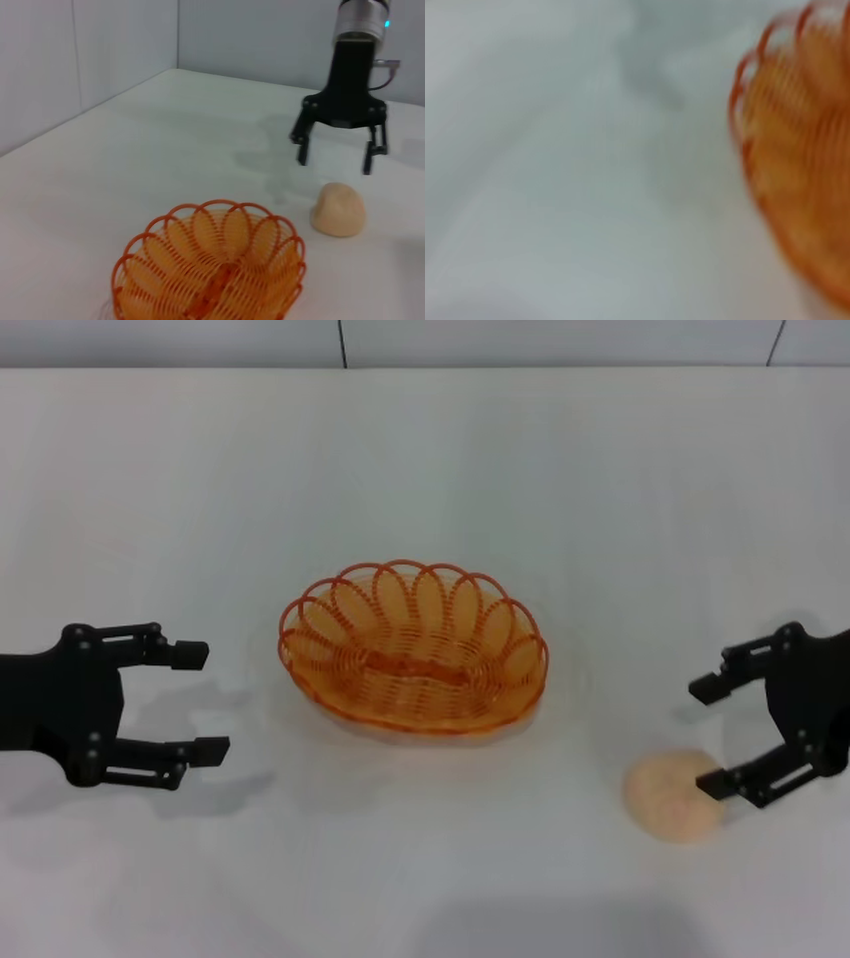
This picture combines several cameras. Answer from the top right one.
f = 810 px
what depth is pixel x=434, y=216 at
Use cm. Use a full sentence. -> The distance from the camera to pixel x=434, y=216 is 39.3 centimetres.
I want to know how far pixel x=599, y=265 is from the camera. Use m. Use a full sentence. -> From the viewpoint of this photo, pixel x=599, y=265 is 0.358 metres away.
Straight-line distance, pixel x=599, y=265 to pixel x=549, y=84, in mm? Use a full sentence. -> In the real scene, pixel x=599, y=265 and pixel x=549, y=84 are separated by 136 millimetres, point to point.
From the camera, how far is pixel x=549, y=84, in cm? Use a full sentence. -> Pixel x=549, y=84 sits 45.6 centimetres from the camera.
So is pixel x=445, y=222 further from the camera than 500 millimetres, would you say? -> No.
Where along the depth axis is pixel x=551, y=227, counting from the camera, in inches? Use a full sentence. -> The depth of pixel x=551, y=227 is 14.9 inches.
